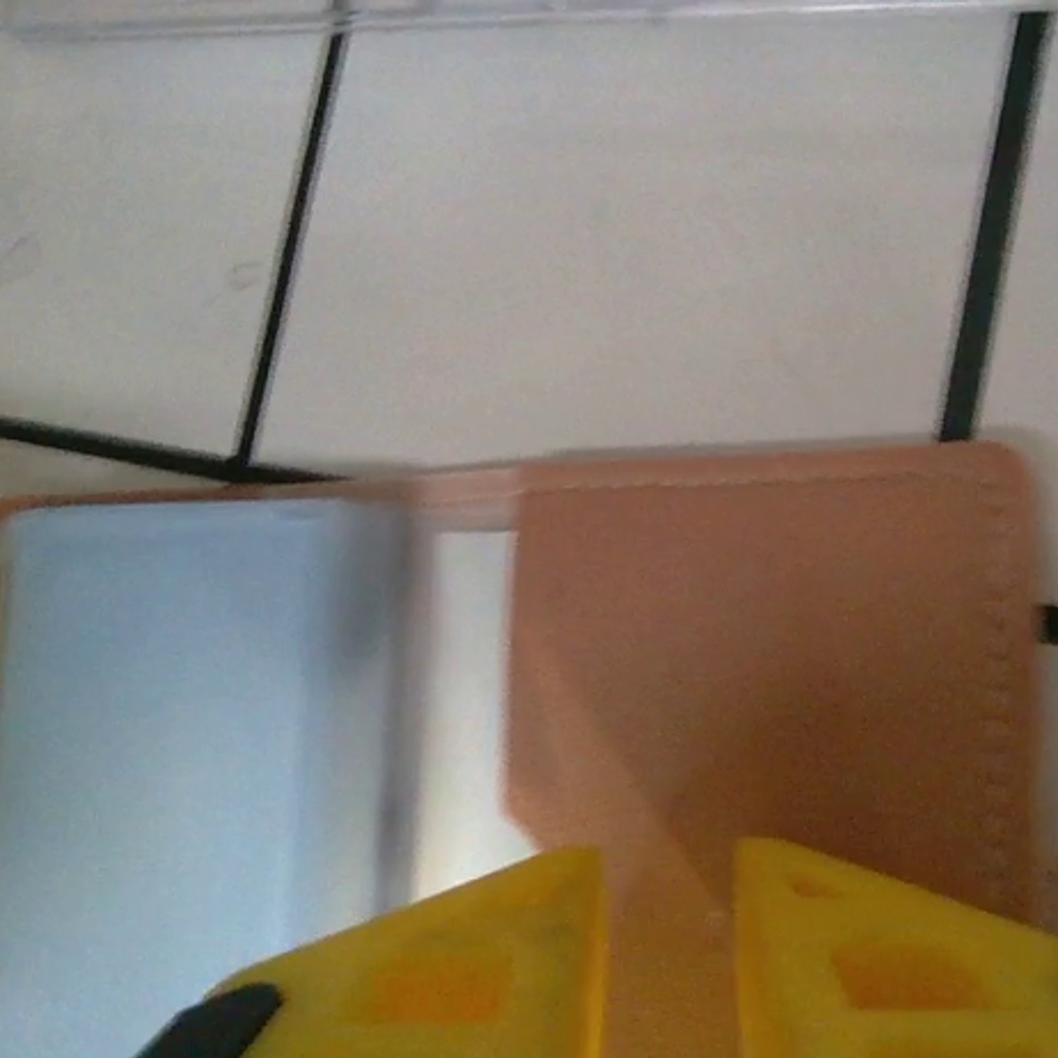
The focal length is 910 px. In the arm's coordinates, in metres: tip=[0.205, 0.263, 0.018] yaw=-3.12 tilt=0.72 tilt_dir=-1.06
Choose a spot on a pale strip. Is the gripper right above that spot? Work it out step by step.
Pale strip: at (461, 711)
Going straight down, the gripper lands at: (691, 880)
Offset right in the image ≈ -0.031 m
Offset up in the image ≈ 0.019 m
Image right, in the arm's axes = (cos(yaw), sin(yaw)) = (cos(-3.12), sin(-3.12)) = (-1.000, -0.022)
Image up, in the arm's axes = (-sin(yaw), cos(yaw)) = (0.022, -1.000)
Move = offset right * image right + offset up * image up = -0.031 * (-1.000, -0.022) + 0.019 * (0.022, -1.000) = (0.031, -0.018) m
New position = tip + move = (0.205, 0.263) + (0.031, -0.018) = (0.236, 0.245) m
Distance to move = sqrt(0.031^2 + (-0.018)^2) = 0.036 m
Lined up (within 0.02 m)? 0.036 >= 0.02, so no
